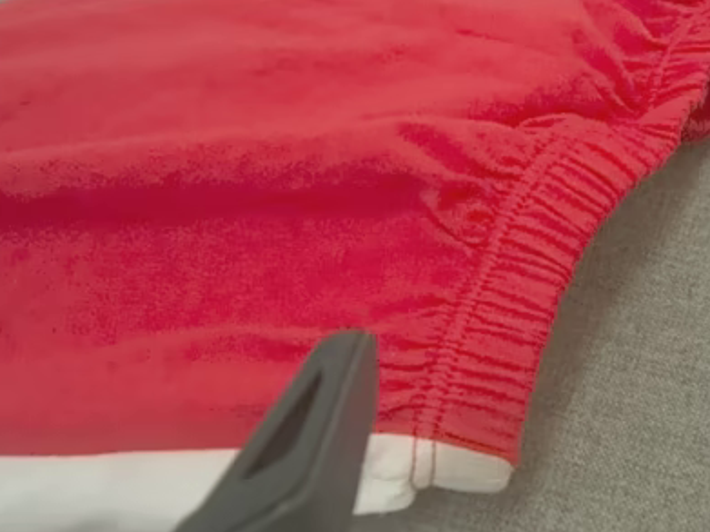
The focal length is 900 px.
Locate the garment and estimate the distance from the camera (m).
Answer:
[147,206], 0.180 m

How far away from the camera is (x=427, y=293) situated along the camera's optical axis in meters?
0.159

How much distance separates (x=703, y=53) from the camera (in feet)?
0.634

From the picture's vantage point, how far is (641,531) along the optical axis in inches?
6.23

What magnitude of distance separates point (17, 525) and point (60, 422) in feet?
0.059

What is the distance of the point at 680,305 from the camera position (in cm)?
19.3

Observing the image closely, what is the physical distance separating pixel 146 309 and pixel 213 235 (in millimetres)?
18

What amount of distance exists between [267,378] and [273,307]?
15mm

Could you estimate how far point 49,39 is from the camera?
0.232 meters

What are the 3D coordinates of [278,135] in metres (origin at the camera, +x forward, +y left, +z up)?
(0.179, 0.013, 0.024)

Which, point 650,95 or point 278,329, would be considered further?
point 650,95

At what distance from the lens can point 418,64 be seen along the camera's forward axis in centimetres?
20.1

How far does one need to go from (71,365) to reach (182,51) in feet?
0.260

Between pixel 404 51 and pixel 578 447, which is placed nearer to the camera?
pixel 578 447

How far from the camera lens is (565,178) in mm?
164

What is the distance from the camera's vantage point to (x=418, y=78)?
197 millimetres

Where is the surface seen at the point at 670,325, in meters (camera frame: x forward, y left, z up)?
(0.190, -0.070, -0.013)
